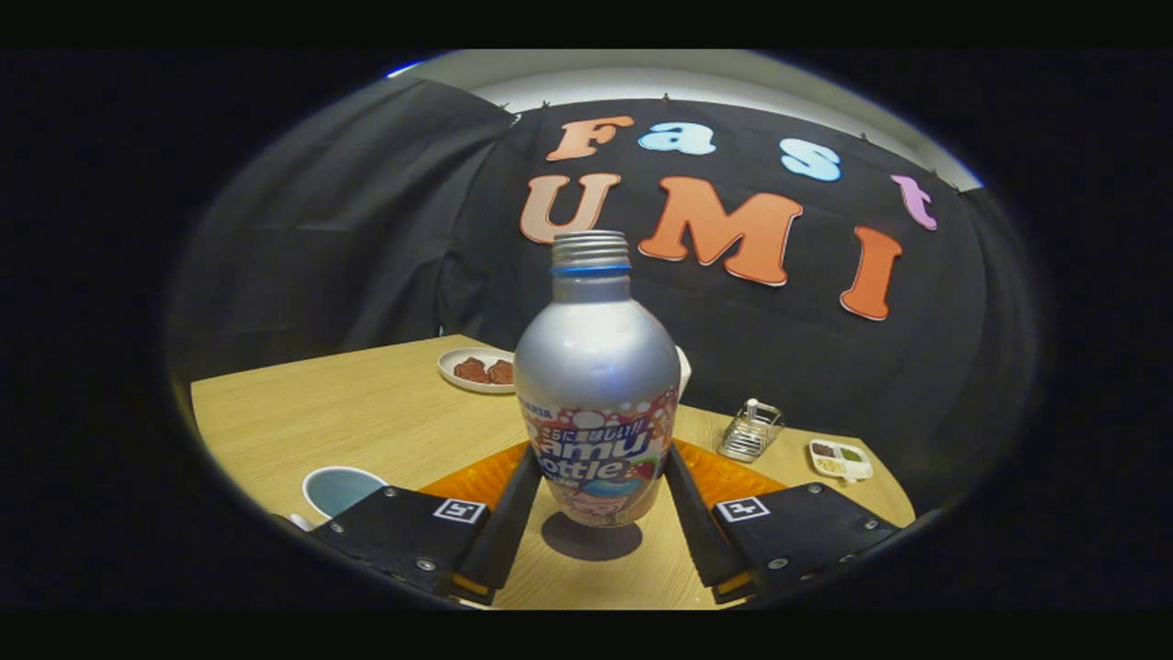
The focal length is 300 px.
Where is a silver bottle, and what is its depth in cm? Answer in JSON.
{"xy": [597, 385], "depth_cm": 9.2}
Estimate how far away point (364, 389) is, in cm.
37.5
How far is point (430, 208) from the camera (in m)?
0.733
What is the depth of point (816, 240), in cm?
55.6
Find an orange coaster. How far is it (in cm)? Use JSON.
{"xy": [476, 485], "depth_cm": 9.8}
